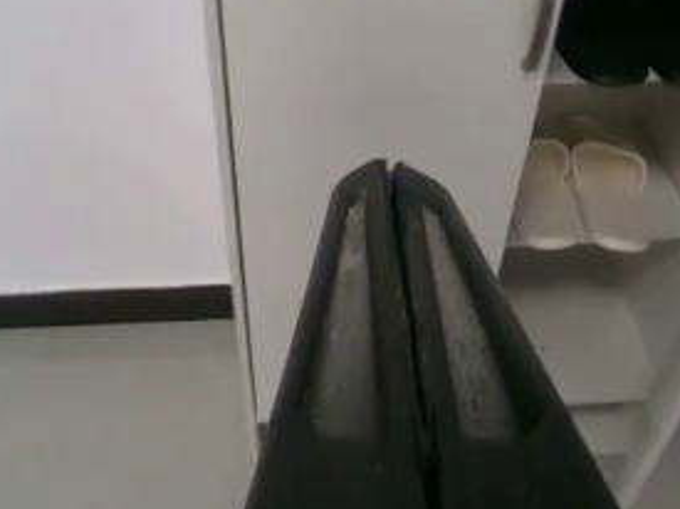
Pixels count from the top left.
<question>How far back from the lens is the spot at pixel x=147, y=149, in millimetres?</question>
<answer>1025mm or so.</answer>
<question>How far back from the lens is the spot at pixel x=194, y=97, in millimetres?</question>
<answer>960mm or so.</answer>
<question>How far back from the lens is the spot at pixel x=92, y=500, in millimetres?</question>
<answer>1086mm or so.</answer>
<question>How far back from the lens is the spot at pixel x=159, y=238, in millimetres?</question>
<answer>1145mm or so.</answer>
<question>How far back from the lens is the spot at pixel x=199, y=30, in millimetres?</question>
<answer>900mm or so.</answer>
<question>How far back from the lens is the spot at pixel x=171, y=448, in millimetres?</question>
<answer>1134mm or so.</answer>
